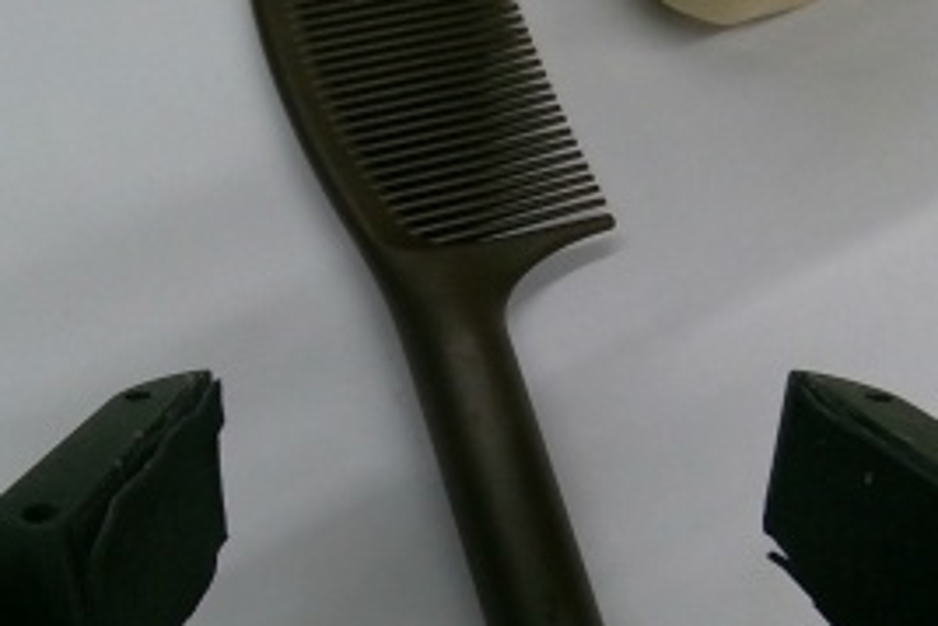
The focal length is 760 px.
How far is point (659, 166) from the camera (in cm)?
14.8
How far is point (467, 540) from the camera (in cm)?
13.4
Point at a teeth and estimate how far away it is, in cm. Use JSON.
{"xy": [435, 96], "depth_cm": 14.7}
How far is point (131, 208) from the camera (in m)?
0.14
